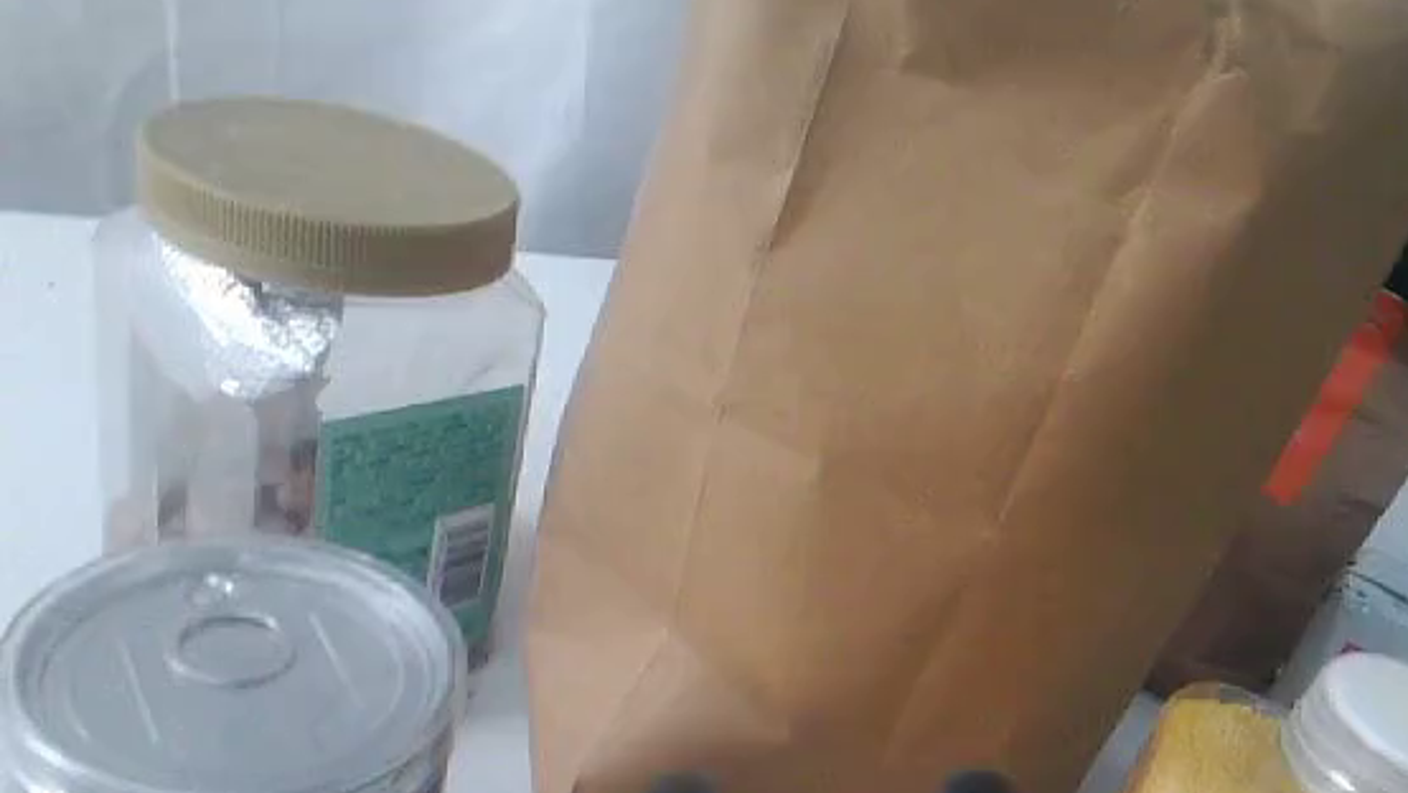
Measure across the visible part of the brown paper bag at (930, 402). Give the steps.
Physical span ~ 16.1 cm
Opposite edges: (609, 300), (1245, 504)
Span in the image = sqrt((1245 - 609)**2 + (504 - 300)**2) = 668 px
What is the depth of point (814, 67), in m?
0.251
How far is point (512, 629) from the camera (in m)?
0.445
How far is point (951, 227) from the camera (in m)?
0.262
